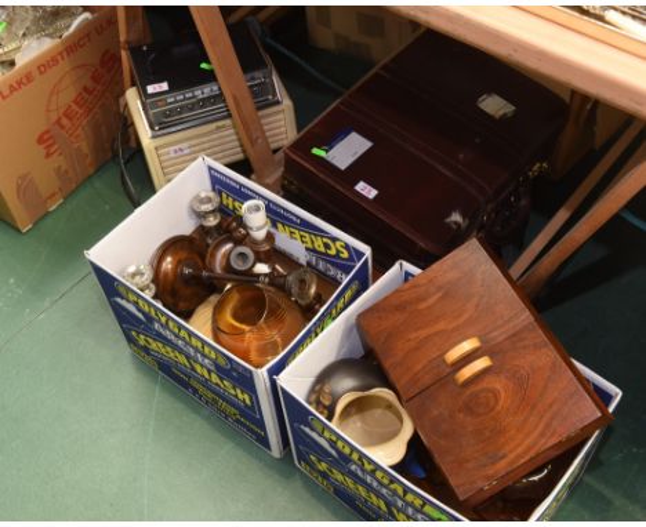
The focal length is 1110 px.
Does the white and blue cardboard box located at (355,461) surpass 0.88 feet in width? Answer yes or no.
yes

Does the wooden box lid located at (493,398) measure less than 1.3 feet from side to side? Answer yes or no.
yes

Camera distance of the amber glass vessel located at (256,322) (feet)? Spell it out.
five feet

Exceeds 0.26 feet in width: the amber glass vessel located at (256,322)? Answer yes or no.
yes

